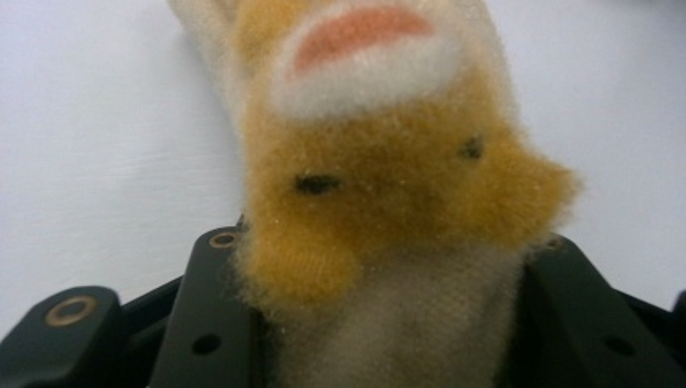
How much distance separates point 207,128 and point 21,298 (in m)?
0.076

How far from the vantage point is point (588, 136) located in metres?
0.131

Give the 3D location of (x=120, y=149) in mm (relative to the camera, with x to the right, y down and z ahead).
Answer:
(-76, -15, 119)

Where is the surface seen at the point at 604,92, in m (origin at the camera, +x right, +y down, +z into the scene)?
(0.102, -0.040, 0.136)

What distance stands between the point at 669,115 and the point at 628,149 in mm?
24

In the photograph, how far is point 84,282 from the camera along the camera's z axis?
0.355 feet

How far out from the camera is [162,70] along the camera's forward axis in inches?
4.99

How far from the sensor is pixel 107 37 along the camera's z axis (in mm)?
129

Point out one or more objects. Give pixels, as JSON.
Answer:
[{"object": "fuzzy tan glove", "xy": [389, 170]}]

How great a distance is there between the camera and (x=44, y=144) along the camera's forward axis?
11.8 cm

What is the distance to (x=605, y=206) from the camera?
0.410 feet

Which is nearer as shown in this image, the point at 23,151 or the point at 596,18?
the point at 23,151

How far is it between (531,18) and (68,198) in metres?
0.184

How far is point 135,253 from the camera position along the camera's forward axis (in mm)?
111

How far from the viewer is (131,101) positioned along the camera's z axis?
12.3cm

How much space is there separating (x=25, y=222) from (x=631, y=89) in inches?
8.77

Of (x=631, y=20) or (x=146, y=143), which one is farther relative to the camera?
(x=631, y=20)

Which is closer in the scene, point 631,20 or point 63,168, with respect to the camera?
point 63,168
